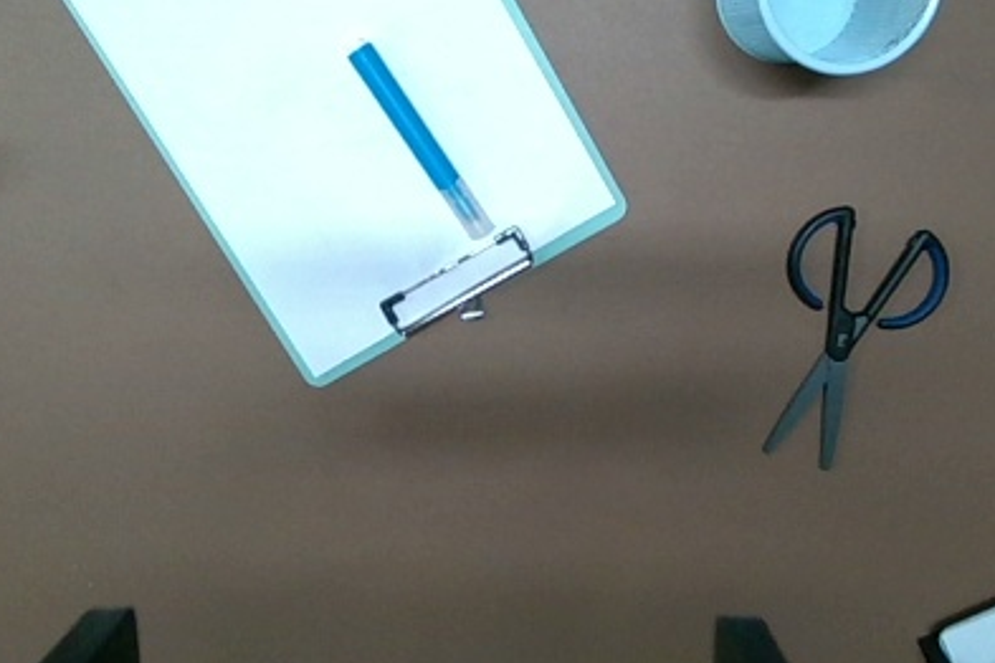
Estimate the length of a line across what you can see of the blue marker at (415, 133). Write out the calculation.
Real size ≈ 13.0 cm
Endpoints: (358, 48), (484, 237)
Size in pixels = sqrt((484 - 358)^2 + (237 - 48)^2) = 227 px
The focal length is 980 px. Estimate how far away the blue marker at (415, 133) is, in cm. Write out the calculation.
Distance from the camera = focal length * real size / size in pixels = 980 * 13.0 / 227 = 56.1 cm
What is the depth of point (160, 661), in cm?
64.1
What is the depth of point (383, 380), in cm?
60.4
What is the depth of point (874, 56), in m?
0.480
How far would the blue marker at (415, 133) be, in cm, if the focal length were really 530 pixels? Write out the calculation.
Distance from the camera = focal length * real size / size in pixels = 530 * 13.0 / 227 = 30.4 cm
